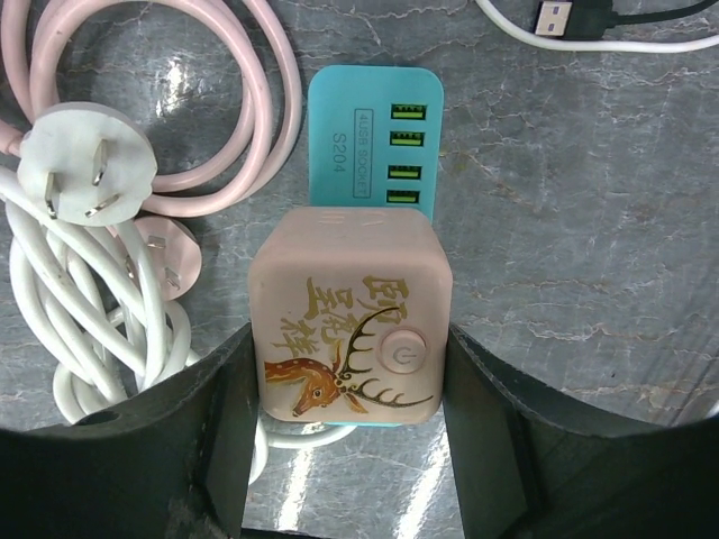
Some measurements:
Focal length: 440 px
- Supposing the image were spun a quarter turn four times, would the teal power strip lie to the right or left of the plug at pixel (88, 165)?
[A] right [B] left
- A
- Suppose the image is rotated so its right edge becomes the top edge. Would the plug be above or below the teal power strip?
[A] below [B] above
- A
